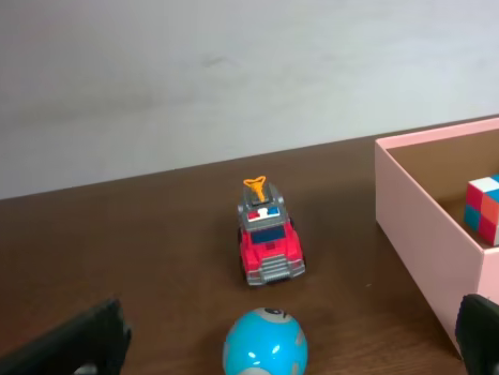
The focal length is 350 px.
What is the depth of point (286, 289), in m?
0.34
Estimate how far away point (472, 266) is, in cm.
21.7
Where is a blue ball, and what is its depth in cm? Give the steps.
Position in the image: (265, 346)
Edges: (224, 346), (306, 346)
Apparent size = 306 − 224 = 82 px
Actual size ≈ 5.7 cm
Depth = focal length × actual size / apparent size = 350 × 5.7 / 82 = 24.3 cm
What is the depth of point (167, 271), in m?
0.39
